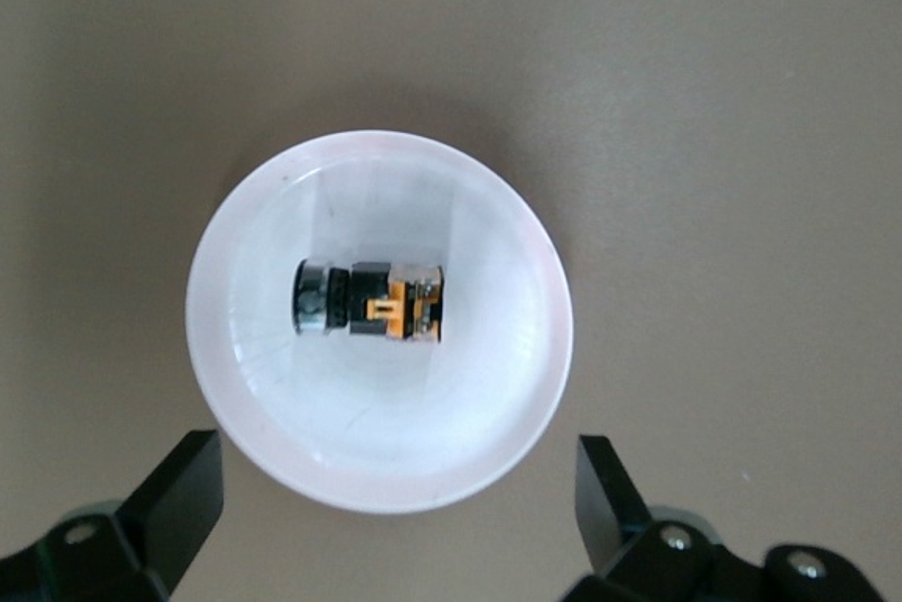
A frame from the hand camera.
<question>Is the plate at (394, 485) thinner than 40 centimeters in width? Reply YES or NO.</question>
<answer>YES</answer>
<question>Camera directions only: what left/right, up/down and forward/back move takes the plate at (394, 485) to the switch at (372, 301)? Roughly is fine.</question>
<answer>Left by 1 centimeter, then up by 10 centimeters, then back by 4 centimeters</answer>
